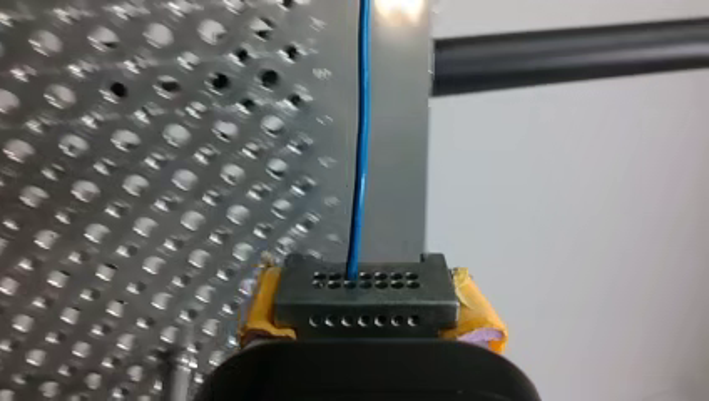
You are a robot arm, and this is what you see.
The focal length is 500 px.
Identify whichever of the spot at pixel (81, 82) and the black perforated block located at (365, 293) lies farther from the camera.
[1] the spot at pixel (81, 82) [2] the black perforated block located at (365, 293)
[1] the spot at pixel (81, 82)
Identify whichever of the spot at pixel (525, 106) and the spot at pixel (393, 109) lies farther from the camera.
[1] the spot at pixel (393, 109) [2] the spot at pixel (525, 106)
[2] the spot at pixel (525, 106)
Identify whichever of the spot at pixel (435, 122) and the spot at pixel (86, 266) lies farther from the camera.
[1] the spot at pixel (435, 122) [2] the spot at pixel (86, 266)
[1] the spot at pixel (435, 122)
Let me check the distance from the spot at pixel (435, 122) to the black perforated block located at (365, 293).
[1] 14.3 inches [2] 3.8 inches [3] 7.4 inches
[3] 7.4 inches
Find the depth of the spot at pixel (525, 218).
[1] 12.6 inches [2] 36.5 inches [3] 21.4 inches [4] 62.1 inches
[1] 12.6 inches
